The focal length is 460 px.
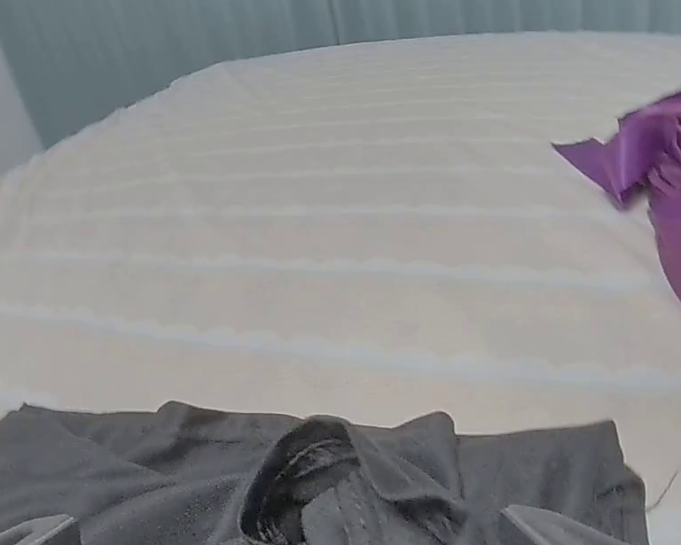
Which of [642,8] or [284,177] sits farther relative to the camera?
[642,8]

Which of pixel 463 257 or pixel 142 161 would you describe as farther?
pixel 142 161

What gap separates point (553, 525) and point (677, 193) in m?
0.287

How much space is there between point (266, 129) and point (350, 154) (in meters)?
0.173

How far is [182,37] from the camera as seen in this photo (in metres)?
1.566

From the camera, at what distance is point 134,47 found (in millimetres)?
1623

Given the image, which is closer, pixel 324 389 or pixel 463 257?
pixel 324 389

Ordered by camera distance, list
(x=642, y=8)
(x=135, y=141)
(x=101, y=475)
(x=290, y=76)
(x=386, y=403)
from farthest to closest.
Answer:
1. (x=642, y=8)
2. (x=290, y=76)
3. (x=135, y=141)
4. (x=386, y=403)
5. (x=101, y=475)

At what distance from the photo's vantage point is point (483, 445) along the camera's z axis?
170mm

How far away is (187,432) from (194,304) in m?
0.127

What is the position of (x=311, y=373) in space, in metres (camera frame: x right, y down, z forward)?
(-0.014, 0.051, 0.231)

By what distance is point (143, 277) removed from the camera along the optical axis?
0.327 meters

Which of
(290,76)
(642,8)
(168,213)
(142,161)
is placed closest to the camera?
(168,213)

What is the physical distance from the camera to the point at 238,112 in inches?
27.26

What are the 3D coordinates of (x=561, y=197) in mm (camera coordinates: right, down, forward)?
(174, -59, 346)

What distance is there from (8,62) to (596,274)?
250.5 centimetres

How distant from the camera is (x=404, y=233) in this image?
33.0 centimetres

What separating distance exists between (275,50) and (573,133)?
1.337 meters

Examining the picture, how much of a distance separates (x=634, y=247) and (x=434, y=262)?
137 millimetres

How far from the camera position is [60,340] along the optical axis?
0.275 meters

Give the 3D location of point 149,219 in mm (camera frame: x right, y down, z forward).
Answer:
(-181, -52, 412)

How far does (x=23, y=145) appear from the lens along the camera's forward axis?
6.300 ft

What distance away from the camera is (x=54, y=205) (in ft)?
1.630
